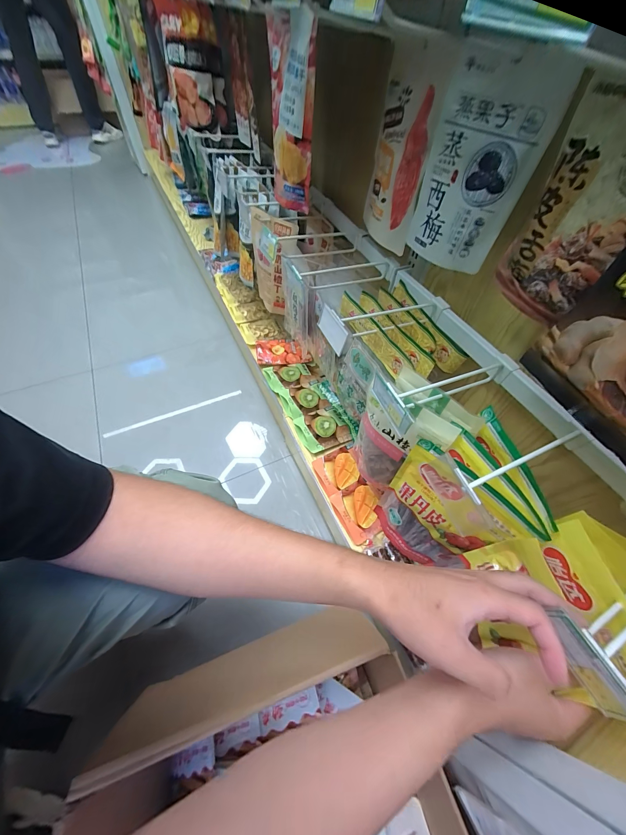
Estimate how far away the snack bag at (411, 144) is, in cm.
45.2
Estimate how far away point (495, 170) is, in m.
0.357
